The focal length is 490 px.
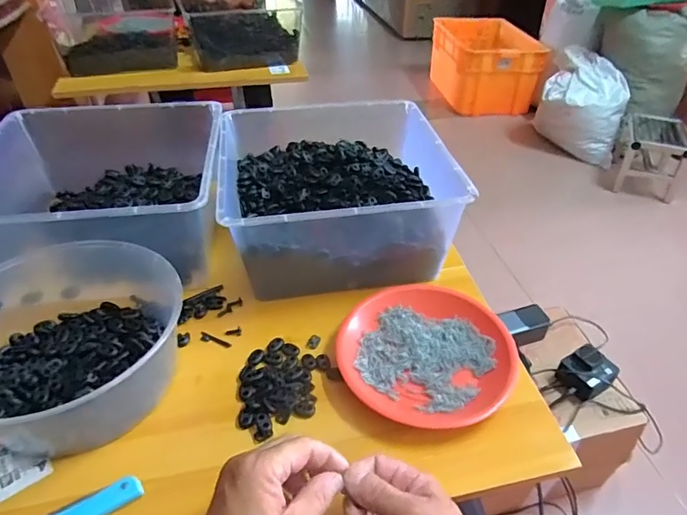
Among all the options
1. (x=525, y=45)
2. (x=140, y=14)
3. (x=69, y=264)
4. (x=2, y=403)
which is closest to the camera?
(x=2, y=403)

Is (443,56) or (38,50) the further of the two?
(443,56)

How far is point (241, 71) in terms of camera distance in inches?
52.23

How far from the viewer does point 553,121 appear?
6.657 feet

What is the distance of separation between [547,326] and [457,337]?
0.432 meters

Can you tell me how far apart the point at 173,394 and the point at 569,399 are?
0.641 meters

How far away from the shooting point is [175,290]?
0.516 metres

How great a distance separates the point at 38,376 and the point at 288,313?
0.266 metres

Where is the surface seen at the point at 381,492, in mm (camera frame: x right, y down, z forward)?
(29, 176, 363)

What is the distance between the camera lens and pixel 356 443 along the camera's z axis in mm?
485

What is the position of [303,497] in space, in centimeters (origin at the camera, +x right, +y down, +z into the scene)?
(-2.8, 17.2, 35.0)

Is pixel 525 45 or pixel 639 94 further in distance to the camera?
pixel 525 45

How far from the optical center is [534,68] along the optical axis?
2.181m

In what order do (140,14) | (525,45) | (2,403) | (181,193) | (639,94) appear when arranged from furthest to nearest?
(525,45), (639,94), (140,14), (181,193), (2,403)

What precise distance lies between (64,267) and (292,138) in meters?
0.371

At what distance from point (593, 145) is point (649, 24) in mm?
503

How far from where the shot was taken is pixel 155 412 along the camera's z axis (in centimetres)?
51.0

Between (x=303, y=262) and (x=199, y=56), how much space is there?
96.0 cm

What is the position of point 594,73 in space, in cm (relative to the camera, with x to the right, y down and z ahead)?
(104.6, -76.8, 197.1)

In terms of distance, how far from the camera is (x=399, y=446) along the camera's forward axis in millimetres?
486

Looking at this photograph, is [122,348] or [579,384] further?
[579,384]

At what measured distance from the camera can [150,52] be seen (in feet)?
4.220

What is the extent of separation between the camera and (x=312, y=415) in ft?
1.647
